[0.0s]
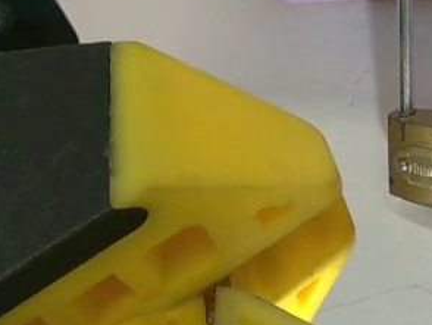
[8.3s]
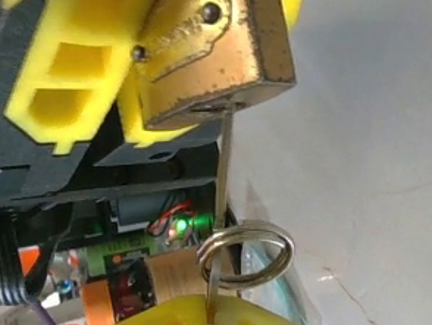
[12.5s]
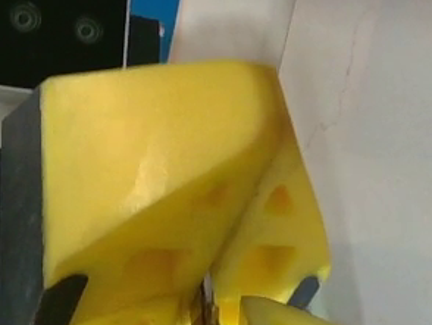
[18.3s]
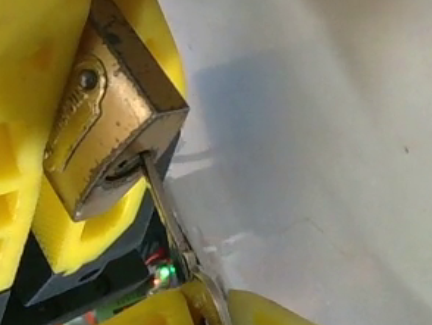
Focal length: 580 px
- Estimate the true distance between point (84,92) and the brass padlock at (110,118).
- It's about 0.6 cm.
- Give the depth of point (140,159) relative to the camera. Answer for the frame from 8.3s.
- 13.4 cm.
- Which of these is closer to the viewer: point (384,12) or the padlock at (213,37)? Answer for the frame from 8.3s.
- It's the padlock at (213,37).
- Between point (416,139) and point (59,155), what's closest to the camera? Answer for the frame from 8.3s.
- The nearer one is point (59,155).
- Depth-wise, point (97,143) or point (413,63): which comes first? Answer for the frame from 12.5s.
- Point (97,143) sits closer.
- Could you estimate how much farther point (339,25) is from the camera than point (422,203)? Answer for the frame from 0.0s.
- 4.0 cm more distance.
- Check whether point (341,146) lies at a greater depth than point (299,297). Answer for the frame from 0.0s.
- Yep
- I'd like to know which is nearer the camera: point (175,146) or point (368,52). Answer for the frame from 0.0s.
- Point (175,146) sits closer.
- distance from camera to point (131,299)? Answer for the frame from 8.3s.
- 34.5 cm, roughly.
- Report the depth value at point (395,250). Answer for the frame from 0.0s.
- About 18.4 cm from the camera.
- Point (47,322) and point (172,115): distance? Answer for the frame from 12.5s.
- The distance is about 3.6 cm.
